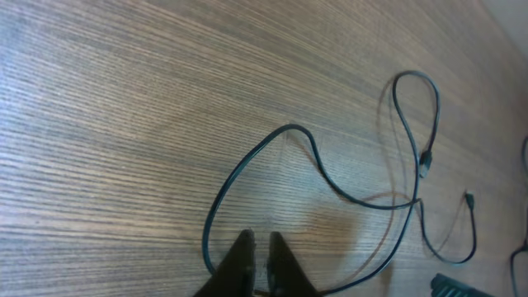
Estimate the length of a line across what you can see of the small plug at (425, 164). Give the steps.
Real span: about 3.0 cm
Endpoints: (425, 151), (425, 176)
Span in pixels = 176 - 151 = 25 px
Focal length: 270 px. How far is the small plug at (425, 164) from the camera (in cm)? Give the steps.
Depth = focal length * real span / span in pixels = 270 * 3.0 / 25 = 32.4 cm
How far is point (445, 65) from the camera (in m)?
0.350
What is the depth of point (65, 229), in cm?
13.6
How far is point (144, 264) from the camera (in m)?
0.155
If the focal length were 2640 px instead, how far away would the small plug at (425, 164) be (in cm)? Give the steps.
Depth = focal length * real span / span in pixels = 2640 * 3.0 / 25 = 316.8 cm
